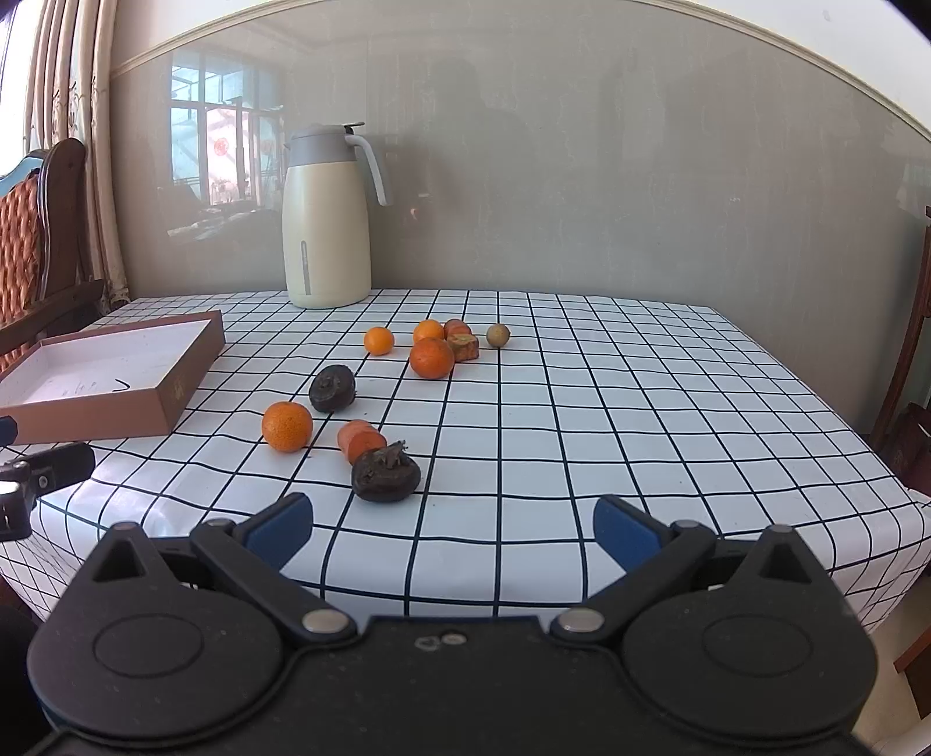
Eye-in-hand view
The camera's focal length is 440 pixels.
If the photo were a map with north at the top, would the cream thermos jug be south of the dark wrinkly fruit at x=386, y=476? -> no
Suppose a depth sensor read the dark wrinkly fruit at x=386, y=476 as exactly as far away as the cream thermos jug, and the reading for the cream thermos jug was accurate. Was the reading for the dark wrinkly fruit at x=386, y=476 too high or too low? -> too high
Moving the cream thermos jug the greatest distance sideways to touch a side border, which border, left or right, would it touch? -> right
Is the cream thermos jug neither right of the centre nor in the exact middle of the photo? -> yes
Which is safer from a crop that removes the bottom part of the photo, the dark wrinkly fruit at x=386, y=476 or the cream thermos jug? -> the cream thermos jug
